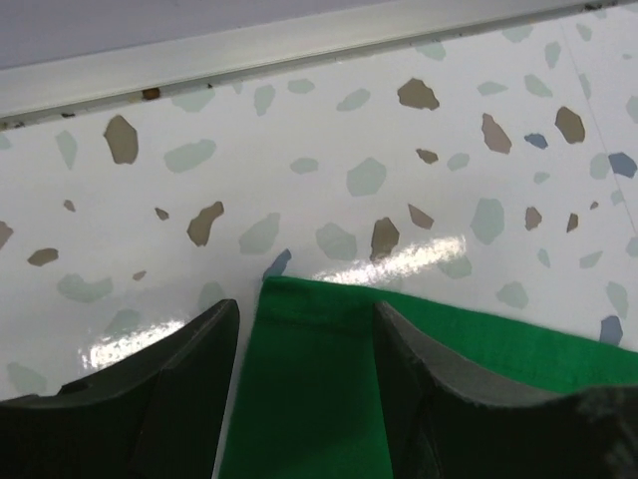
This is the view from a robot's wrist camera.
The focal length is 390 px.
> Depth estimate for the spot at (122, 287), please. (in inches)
I'd say 5.8 inches.
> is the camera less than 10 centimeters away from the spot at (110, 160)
no
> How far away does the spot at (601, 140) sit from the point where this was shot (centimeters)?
Estimated at 18.7 centimeters.
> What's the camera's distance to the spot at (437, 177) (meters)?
It's 0.172 meters away.
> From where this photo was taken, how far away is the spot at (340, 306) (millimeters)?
The camera is 157 millimeters from the spot at (340, 306).
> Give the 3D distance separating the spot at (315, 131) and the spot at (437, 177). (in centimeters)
About 5.7 centimeters apart.
